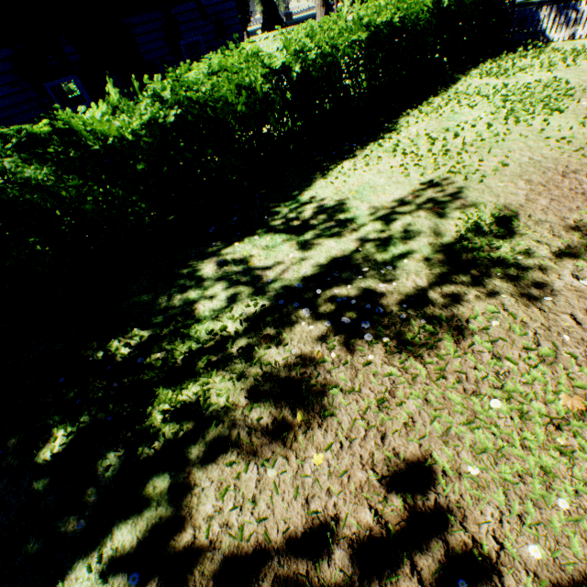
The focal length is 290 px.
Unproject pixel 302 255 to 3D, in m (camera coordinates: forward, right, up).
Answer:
(4.74, 0.14, 0.61)

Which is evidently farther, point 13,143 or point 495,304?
point 13,143

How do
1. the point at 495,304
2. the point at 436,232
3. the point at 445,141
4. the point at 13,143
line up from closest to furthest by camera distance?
the point at 495,304, the point at 436,232, the point at 13,143, the point at 445,141

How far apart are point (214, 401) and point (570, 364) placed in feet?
11.6

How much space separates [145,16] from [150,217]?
9551mm

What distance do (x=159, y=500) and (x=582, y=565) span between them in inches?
126

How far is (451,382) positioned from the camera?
286cm

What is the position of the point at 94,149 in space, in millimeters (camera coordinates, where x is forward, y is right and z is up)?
(4586, -3103, 2243)

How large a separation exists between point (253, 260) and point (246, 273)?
1.12 feet

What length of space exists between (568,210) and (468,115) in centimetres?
446

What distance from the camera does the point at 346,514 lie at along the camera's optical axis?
2312 millimetres

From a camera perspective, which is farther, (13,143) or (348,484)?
(13,143)

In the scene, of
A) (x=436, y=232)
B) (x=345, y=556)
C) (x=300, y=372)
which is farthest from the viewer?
(x=436, y=232)

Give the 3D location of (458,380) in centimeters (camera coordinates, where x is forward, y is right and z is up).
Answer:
(282, 158, -83)

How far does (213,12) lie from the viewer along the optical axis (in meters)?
11.5

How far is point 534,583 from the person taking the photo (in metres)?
1.92

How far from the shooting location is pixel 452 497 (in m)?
2.29

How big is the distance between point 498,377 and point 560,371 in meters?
0.56

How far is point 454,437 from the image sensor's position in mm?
2545

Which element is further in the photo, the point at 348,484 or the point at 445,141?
the point at 445,141

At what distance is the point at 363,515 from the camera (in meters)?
2.34

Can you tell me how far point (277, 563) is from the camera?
223cm

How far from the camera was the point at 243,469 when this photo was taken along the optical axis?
263cm
